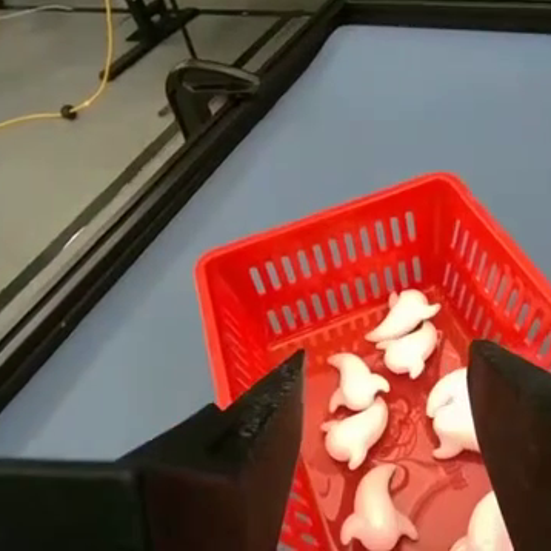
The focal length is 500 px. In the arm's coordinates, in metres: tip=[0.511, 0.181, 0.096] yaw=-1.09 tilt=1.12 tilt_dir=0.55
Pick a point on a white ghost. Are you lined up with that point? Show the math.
White ghost: pixel (411, 311)
Going straight down, the gripper lands at: (394, 507)
Error right in the image ≈ 0.014 m
Error up in the image ≈ 0.079 m
Image right, in the arm's axes = (cos(yaw), sin(yaw)) = (cos(-1.09), sin(-1.09)) = (0.462, -0.887)
Image up, in the arm's axes = (-sin(yaw), cos(yaw)) = (0.887, 0.462)
Move = error right × image right + error up × image up = 0.014 × (0.462, -0.887) + 0.079 × (0.887, 0.462) = (0.077, 0.024) m
New position = tip + move = (0.511, 0.181) + (0.077, 0.024) = (0.588, 0.205) m
Length of the move = √(0.077² + 0.024²) = 0.081 m
Lined up (within 0.02 m)? 0.081 ≥ 0.02, so no
